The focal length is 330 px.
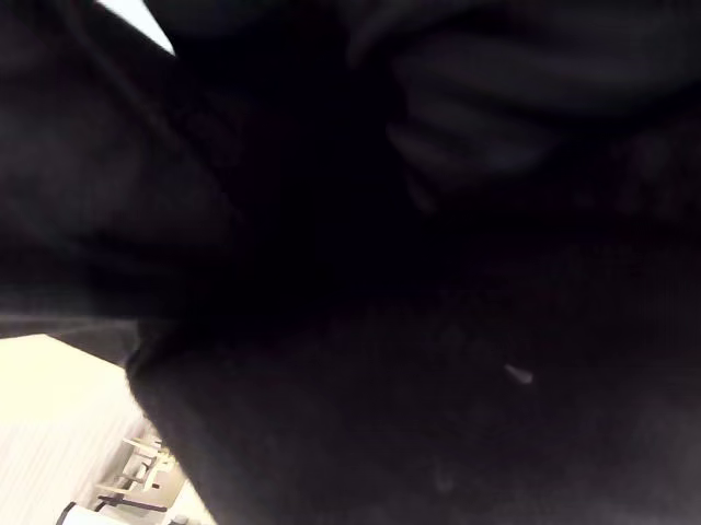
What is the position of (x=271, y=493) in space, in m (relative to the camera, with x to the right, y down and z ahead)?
(-0.015, 0.036, 0.054)

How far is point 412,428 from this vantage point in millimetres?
51

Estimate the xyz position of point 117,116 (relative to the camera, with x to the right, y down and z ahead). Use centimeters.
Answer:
(-5.4, -3.5, 7.3)

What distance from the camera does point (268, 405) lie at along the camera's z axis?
58mm

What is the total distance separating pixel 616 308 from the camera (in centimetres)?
5.1

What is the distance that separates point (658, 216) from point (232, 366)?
0.251 feet

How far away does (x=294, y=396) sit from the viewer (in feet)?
0.188

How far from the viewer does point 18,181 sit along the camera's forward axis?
2.69 inches

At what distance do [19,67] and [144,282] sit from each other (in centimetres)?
5.1

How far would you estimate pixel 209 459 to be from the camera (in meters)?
0.060

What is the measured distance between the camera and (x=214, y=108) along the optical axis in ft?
0.257

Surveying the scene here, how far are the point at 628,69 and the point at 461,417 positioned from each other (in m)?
0.055

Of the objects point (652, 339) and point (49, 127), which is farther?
point (49, 127)

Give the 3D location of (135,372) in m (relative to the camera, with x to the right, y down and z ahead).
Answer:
(-0.047, 0.021, 0.070)

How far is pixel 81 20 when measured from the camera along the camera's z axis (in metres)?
0.067

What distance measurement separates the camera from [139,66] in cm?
7.2

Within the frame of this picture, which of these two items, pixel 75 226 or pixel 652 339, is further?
pixel 75 226

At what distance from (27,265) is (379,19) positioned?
0.083 metres

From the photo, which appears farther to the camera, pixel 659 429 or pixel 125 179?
pixel 125 179

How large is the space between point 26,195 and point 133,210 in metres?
0.020

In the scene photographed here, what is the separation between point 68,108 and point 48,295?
0.132ft
